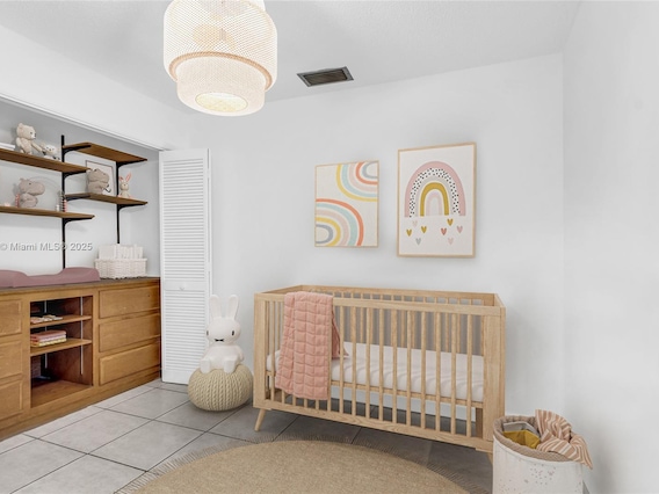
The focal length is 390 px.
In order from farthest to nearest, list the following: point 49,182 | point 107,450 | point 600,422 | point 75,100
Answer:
point 49,182
point 75,100
point 107,450
point 600,422

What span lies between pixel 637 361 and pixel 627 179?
624 millimetres

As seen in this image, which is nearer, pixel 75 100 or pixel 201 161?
pixel 75 100

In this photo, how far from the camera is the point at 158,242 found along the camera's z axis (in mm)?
3783

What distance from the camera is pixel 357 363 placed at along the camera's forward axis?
90.8 inches

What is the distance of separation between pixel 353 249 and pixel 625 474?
1971mm

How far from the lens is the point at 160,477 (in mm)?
1901

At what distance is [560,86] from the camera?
8.12 feet

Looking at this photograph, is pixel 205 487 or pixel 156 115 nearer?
pixel 205 487

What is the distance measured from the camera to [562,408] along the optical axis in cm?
245

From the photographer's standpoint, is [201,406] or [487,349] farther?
[201,406]

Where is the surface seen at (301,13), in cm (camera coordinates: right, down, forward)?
(-15, -124, 205)

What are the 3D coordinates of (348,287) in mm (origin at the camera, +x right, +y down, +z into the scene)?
(141, 301, 2926)

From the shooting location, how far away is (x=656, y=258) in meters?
1.20

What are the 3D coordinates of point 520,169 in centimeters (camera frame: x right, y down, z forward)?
(123, -50, 256)

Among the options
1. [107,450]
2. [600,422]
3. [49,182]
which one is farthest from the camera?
[49,182]

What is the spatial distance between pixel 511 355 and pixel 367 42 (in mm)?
2176

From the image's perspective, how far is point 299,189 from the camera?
3.14 meters

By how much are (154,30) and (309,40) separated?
890 mm

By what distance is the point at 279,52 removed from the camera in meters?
2.44

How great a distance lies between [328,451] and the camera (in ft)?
7.12

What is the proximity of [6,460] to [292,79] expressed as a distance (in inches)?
115

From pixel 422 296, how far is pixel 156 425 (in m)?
1.96
